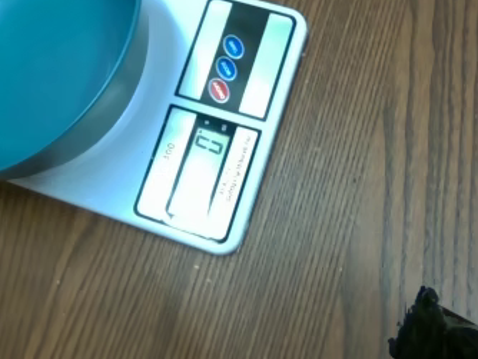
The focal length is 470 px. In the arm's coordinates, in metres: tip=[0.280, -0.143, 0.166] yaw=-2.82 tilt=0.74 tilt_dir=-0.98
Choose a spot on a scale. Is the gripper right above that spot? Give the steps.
Scale: pixel (168, 175)
Spot straight below the gripper: (262, 296)
Offset right in the picture: about -0.049 m
Offset up in the picture: about 0.067 m
Picture right, in the arm's axes = (cos(yaw), sin(yaw)) = (cos(-2.82), sin(-2.82)) = (-0.949, -0.316)
Picture up, in the arm's axes = (-sin(yaw), cos(yaw)) = (0.316, -0.949)
Move = offset right * picture right + offset up * picture up = -0.049 * (-0.949, -0.316) + 0.067 * (0.316, -0.949) = (0.068, -0.048) m
New position = tip + move = (0.280, -0.143) + (0.068, -0.048) = (0.348, -0.191) m
Length of the move = sqrt(0.068^2 + (-0.048)^2) = 0.083 m
Lined up (within 0.02 m)? 0.083 >= 0.02, so no
